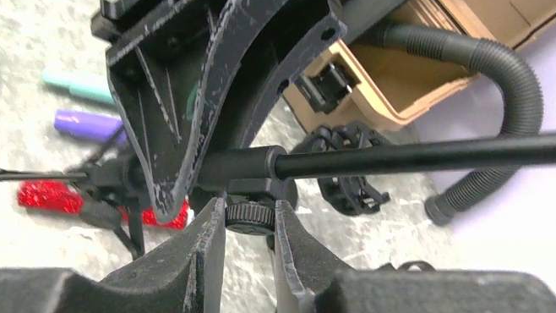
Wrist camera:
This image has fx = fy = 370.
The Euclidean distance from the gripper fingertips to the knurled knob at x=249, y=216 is 0.3 in.
